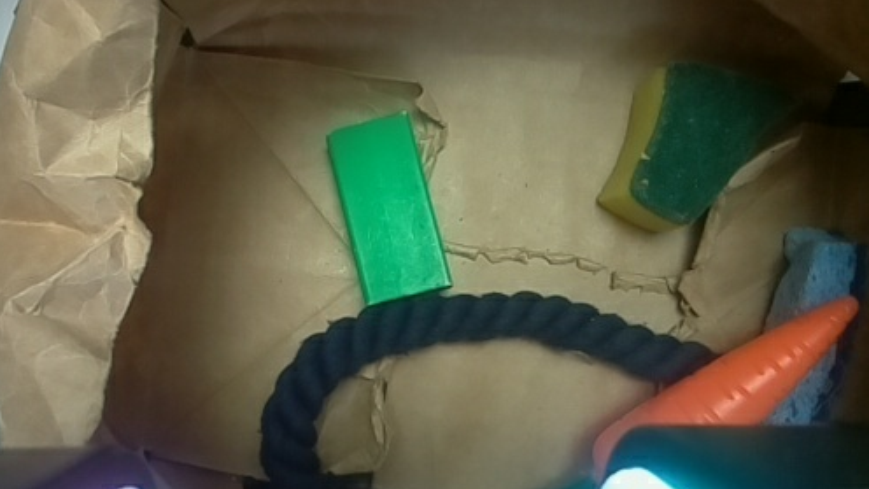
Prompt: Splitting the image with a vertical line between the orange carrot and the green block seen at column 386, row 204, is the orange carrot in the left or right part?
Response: right

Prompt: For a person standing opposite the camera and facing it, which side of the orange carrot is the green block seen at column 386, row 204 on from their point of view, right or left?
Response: right

